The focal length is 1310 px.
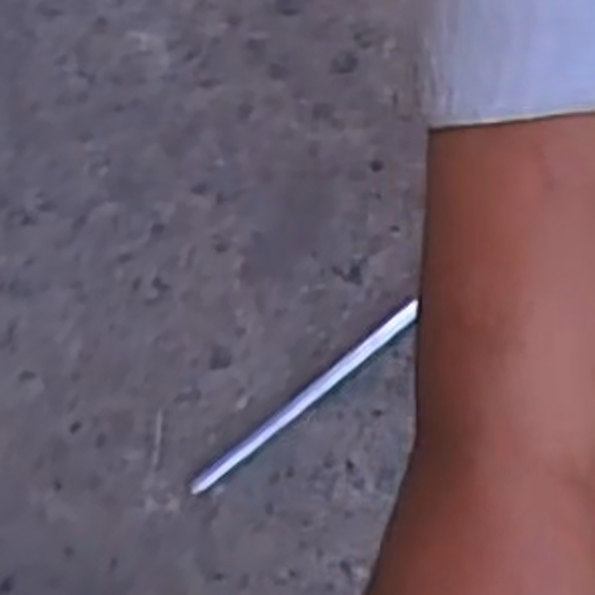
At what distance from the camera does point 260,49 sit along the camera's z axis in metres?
0.541

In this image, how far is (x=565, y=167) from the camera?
252 mm

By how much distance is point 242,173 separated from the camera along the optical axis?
53.9 cm

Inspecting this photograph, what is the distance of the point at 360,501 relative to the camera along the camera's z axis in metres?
0.523

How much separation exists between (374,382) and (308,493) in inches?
1.97

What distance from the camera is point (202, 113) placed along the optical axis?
0.541 m

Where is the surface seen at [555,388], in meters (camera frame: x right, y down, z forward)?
(0.049, 0.017, 0.253)

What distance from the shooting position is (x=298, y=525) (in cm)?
52.1

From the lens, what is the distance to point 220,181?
21.19 inches

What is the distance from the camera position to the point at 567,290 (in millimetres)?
253

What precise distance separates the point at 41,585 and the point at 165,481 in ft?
0.205

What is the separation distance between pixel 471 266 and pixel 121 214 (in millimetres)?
299

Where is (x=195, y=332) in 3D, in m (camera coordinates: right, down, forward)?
(-0.041, 0.014, 0.532)

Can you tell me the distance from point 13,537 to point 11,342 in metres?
0.076

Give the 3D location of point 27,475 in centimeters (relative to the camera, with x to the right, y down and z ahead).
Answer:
(-10.7, 6.9, 52.8)

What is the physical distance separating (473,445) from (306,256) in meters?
0.284

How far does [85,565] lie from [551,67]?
340 mm

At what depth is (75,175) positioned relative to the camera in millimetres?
538
